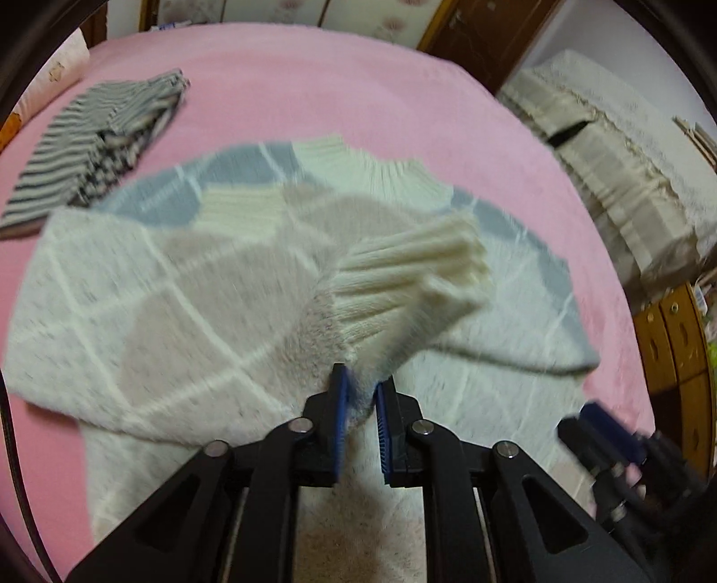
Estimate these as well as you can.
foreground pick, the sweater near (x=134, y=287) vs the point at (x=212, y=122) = The sweater near (x=134, y=287).
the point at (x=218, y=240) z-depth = 6.0in.
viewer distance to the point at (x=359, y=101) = 13.8in.
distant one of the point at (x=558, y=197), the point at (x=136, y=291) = The point at (x=558, y=197).
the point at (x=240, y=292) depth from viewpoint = 5.8in.
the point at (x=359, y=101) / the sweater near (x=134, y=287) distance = 16.0in.
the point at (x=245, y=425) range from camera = 5.1in.
